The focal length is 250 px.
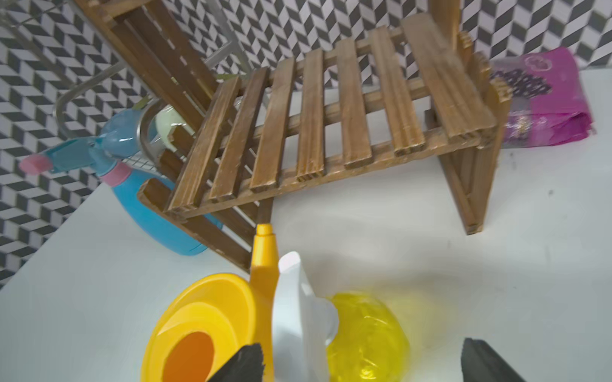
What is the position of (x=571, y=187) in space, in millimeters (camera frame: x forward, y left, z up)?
(256, -309, 5)

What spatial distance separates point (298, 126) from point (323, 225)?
0.14 meters

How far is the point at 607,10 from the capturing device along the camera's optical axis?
0.30 meters

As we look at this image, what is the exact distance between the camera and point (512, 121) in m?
0.29

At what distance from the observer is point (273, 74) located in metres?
0.34

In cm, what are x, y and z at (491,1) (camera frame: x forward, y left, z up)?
(36.0, -27.8, 26.6)

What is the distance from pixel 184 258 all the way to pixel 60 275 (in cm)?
26.7

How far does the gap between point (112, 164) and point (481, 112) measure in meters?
0.40

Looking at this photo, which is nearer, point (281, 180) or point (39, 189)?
point (281, 180)

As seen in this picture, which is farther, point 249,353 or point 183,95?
point 183,95

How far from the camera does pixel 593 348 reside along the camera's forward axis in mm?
177

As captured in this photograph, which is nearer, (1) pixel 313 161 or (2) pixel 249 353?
(2) pixel 249 353

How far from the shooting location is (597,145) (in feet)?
0.90

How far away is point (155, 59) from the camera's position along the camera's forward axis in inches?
11.29

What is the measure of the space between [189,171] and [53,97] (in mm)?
577

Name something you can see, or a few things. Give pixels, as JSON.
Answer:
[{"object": "yellow trigger sprayer", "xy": [366, 343]}]

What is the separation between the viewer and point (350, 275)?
29.5 centimetres

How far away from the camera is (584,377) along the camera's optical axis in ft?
0.56
